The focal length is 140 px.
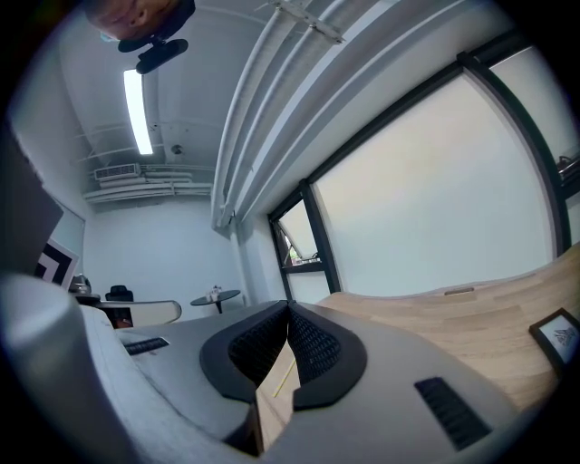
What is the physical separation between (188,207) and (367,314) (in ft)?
9.646

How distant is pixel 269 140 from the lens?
0.984m

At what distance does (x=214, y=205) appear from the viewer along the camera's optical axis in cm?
163.8

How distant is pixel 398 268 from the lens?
29.22 inches

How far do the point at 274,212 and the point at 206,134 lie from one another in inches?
65.59

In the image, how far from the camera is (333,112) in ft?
2.127

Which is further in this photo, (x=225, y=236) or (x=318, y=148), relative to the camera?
(x=225, y=236)

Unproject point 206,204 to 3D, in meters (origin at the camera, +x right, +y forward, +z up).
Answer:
(-1.668, 2.404, 0.519)

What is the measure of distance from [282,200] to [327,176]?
69.6 cm

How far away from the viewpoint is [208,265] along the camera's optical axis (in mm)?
2132

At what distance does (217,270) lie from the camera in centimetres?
217.8

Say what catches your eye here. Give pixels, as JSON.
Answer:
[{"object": "straw", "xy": [285, 379]}]

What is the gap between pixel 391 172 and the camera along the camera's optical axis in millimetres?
722

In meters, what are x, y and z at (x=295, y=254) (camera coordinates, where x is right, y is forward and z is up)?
(0.064, 1.961, -0.339)

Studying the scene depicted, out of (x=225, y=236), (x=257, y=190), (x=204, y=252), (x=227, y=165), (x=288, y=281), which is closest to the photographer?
(x=227, y=165)

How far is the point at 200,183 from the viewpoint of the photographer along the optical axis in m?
2.142

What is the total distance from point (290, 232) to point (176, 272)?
78.66 inches

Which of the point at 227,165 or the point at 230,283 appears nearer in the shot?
the point at 227,165
